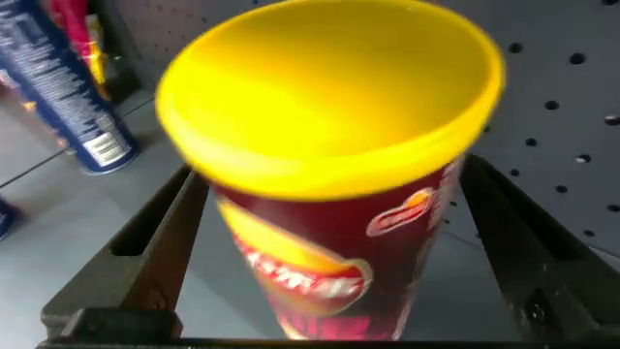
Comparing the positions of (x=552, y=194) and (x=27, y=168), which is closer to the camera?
(x=552, y=194)

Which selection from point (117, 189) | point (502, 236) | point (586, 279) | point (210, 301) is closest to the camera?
point (586, 279)

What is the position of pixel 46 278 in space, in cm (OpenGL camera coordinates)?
(-22.9, -8.8, -27.3)

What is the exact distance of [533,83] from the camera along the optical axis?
0.173 meters

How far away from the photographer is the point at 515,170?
208mm

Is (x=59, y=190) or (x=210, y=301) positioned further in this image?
(x=59, y=190)

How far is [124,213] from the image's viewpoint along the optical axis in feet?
1.039

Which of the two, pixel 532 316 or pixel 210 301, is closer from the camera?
pixel 532 316

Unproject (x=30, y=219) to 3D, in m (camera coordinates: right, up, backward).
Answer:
(-0.285, -0.043, -0.321)

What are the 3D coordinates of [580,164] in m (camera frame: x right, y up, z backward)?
(0.152, 0.007, -0.181)

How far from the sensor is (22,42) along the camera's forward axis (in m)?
0.258

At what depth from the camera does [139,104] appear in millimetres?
461

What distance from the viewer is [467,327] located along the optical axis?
0.222 meters

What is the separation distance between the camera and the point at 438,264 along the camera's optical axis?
25.4 centimetres

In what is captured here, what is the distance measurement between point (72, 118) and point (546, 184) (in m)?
0.397

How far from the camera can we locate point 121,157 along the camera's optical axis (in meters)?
0.358

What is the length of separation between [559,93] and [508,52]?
0.112 ft

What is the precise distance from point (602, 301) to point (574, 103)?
142mm

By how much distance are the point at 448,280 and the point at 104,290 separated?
237 millimetres

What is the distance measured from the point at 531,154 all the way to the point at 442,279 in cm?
11.1

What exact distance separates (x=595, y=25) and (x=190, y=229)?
191 mm

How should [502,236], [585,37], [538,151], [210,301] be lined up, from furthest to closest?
1. [210,301]
2. [538,151]
3. [585,37]
4. [502,236]

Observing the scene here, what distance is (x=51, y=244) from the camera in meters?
0.298
